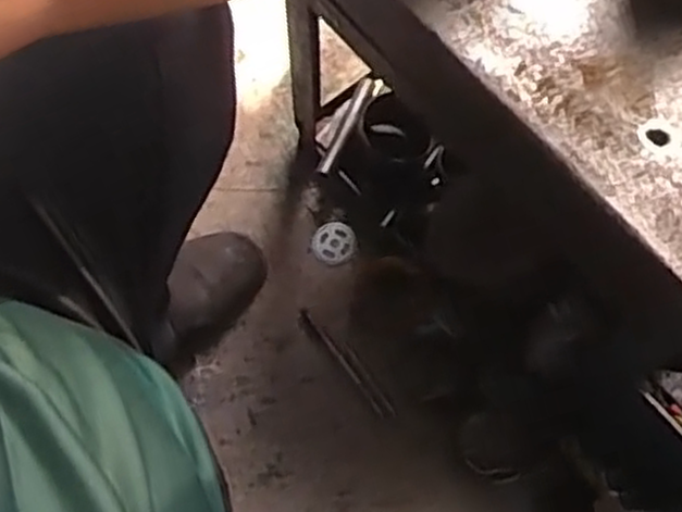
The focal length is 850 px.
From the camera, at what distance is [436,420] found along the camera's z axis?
0.913 metres

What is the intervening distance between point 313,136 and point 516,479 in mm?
456

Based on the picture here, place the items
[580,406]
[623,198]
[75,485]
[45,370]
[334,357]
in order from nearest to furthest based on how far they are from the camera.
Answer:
1. [75,485]
2. [45,370]
3. [623,198]
4. [580,406]
5. [334,357]

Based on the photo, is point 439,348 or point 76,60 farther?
point 439,348

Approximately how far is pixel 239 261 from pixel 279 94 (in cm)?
24.8

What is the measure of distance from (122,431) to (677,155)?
39.9 centimetres

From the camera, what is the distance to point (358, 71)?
1106mm

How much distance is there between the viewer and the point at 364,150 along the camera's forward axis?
1038 mm

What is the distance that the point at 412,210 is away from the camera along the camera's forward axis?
39.04 inches

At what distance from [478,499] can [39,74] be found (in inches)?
24.24

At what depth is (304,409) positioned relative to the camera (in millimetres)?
953

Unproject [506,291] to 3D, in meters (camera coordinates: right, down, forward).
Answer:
(0.172, 0.037, 0.886)

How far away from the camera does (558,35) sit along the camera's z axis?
60.6 cm

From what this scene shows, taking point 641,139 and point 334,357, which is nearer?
point 641,139

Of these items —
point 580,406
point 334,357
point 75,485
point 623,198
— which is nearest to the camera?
point 75,485

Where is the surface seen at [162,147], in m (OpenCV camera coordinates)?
(-0.133, -0.081, 0.633)

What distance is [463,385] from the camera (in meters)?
0.902

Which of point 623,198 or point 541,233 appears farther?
point 541,233

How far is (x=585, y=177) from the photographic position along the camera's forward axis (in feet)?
1.866

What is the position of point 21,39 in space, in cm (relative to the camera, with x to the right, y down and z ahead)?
(-15.8, -10.7, 41.6)

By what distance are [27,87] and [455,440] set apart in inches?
22.18

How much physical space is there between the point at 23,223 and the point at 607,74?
16.66 inches

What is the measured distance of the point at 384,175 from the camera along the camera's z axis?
1.021 metres
